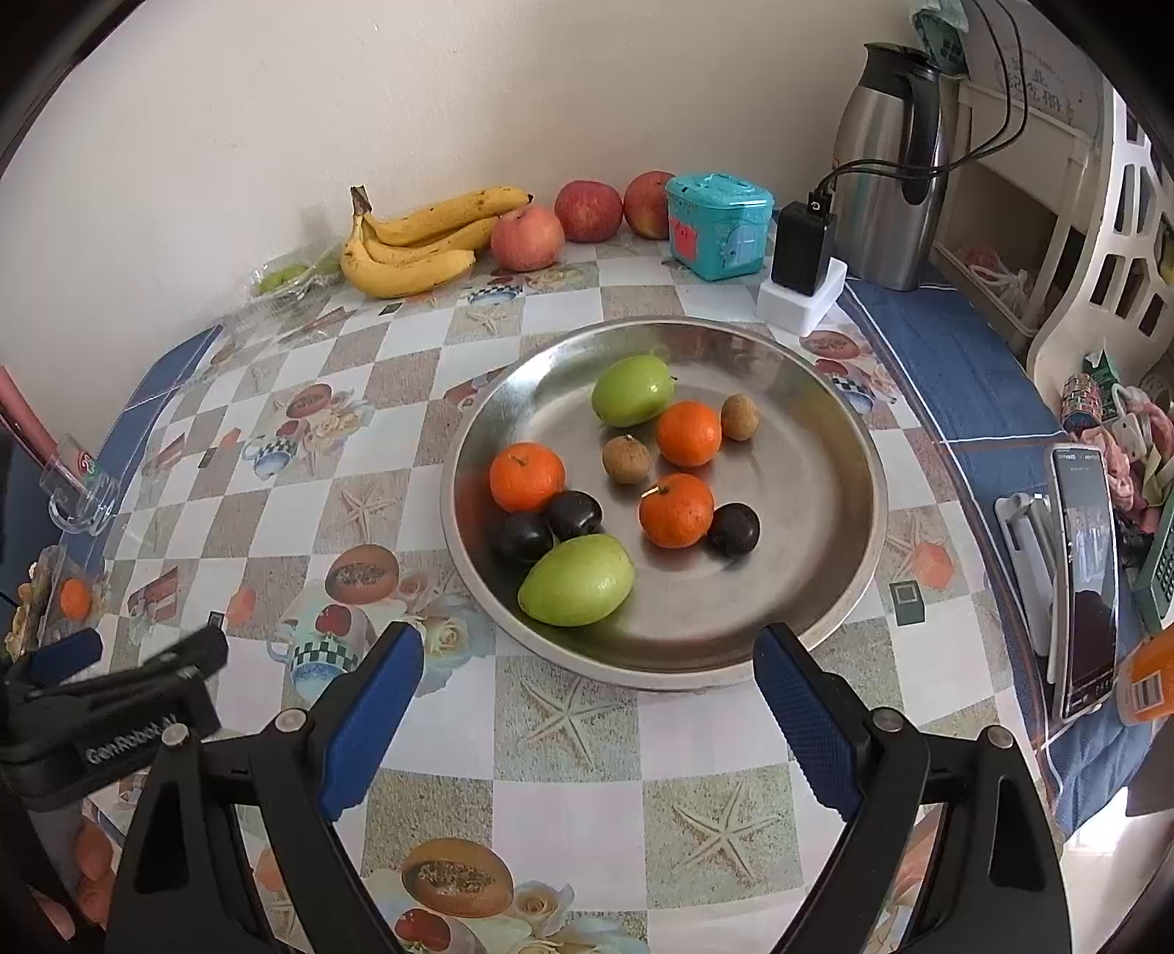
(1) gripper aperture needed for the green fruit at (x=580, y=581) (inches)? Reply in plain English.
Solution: About 1.9 inches.
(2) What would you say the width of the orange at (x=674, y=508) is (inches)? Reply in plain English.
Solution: Something like 1.4 inches.
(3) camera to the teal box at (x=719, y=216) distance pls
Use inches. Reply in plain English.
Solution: The camera is 11.7 inches from the teal box at (x=719, y=216).
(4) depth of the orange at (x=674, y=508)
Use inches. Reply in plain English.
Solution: About 8.0 inches from the camera.
